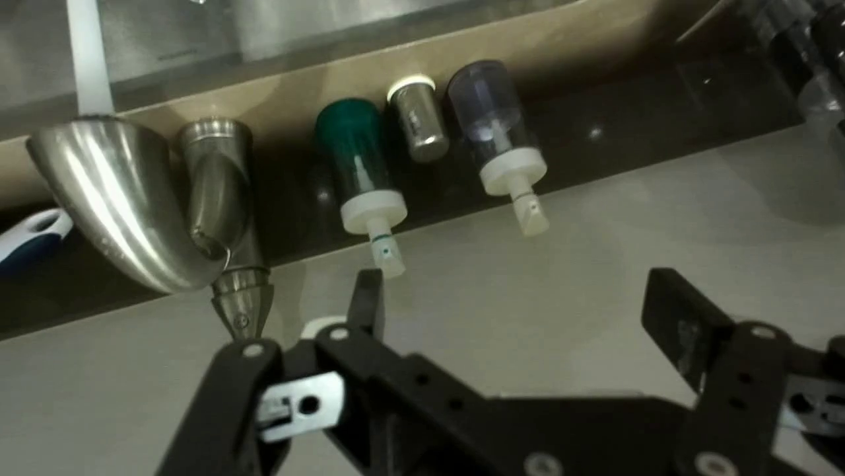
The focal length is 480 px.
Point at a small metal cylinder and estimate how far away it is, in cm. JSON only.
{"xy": [419, 118], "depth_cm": 44.2}
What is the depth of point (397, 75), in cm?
44.6
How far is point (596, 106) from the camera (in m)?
0.563
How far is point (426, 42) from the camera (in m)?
0.419
